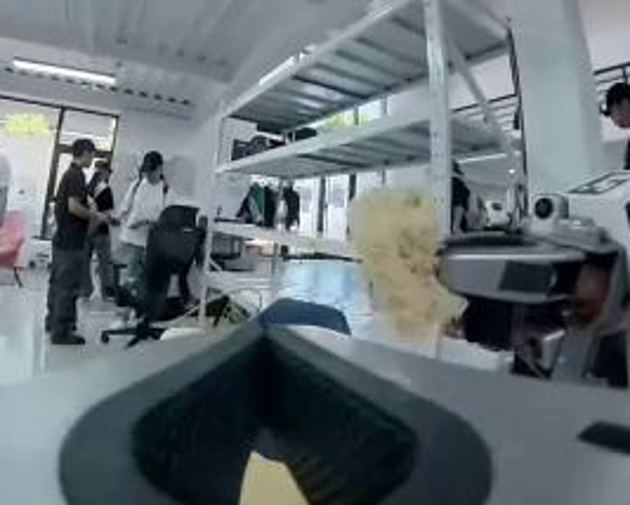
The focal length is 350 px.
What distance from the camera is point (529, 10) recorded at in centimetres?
106.8

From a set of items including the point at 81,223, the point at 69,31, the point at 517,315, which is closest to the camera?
the point at 517,315

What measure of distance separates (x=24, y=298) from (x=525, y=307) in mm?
4294

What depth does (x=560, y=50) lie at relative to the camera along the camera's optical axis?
3.340 feet

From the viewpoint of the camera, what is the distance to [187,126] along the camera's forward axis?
5131mm

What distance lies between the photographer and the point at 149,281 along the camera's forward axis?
2490 millimetres

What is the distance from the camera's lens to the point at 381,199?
0.213m

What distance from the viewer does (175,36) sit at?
122.69 inches

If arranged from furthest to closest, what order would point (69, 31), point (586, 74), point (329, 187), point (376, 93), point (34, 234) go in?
point (329, 187) > point (34, 234) > point (69, 31) > point (376, 93) > point (586, 74)

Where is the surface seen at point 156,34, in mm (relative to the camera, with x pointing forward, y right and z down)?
(3042, -1660, -2265)

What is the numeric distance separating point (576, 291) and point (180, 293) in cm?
276.3

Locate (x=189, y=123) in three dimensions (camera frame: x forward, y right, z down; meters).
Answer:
(5.137, -1.970, -1.986)

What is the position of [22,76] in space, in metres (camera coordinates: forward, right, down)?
(3.718, -4.294, -2.358)

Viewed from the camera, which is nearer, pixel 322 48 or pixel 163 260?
pixel 322 48

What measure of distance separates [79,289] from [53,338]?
443 millimetres

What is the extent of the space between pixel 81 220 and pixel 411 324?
2853mm

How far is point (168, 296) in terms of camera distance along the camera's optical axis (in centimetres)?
266.3

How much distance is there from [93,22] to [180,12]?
3.271 ft

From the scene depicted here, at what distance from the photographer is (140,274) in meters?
2.521

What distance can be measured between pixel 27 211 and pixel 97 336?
3.076m

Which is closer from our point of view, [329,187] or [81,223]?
[81,223]

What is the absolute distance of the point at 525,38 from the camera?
111.1cm

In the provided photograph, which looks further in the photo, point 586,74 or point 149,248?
point 149,248
